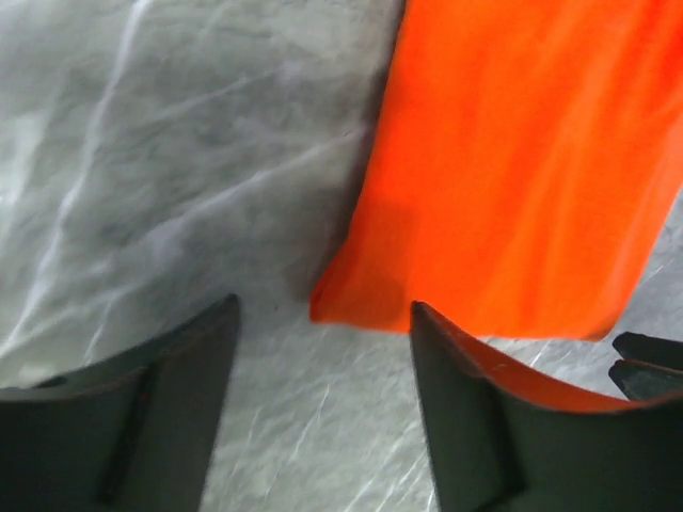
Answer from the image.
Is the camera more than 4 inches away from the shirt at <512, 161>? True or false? True
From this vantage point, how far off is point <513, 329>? About 8.4 inches
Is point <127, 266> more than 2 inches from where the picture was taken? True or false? True
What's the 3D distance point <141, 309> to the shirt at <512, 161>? About 5.9 inches
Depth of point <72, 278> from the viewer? About 4.8 inches
